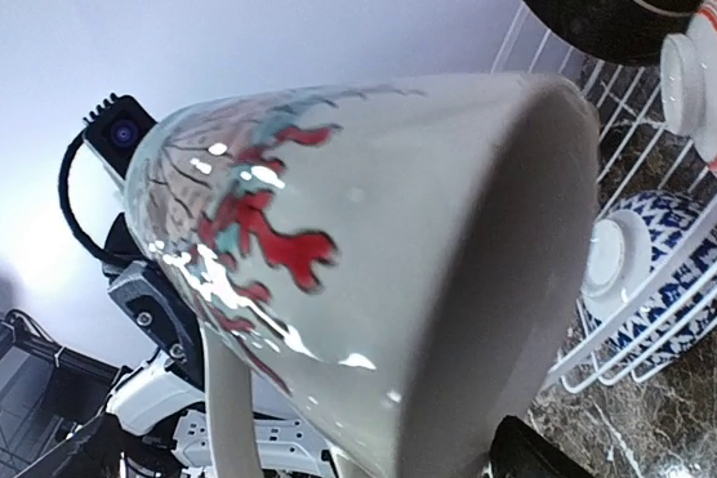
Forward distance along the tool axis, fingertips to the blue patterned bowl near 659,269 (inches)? 2.2 in
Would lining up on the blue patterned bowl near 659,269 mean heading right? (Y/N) Y
